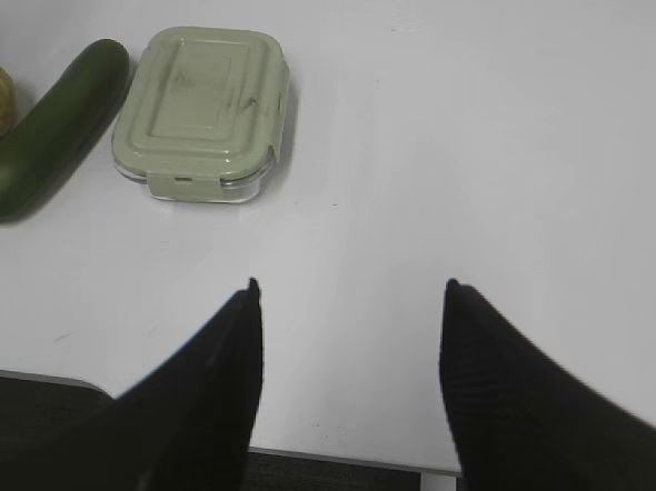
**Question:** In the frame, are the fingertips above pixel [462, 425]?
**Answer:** yes

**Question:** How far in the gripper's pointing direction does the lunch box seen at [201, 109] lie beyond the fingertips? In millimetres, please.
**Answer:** 261 mm

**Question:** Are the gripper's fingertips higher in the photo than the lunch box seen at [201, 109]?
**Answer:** no

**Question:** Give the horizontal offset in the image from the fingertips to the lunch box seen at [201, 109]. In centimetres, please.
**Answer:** 10 cm left

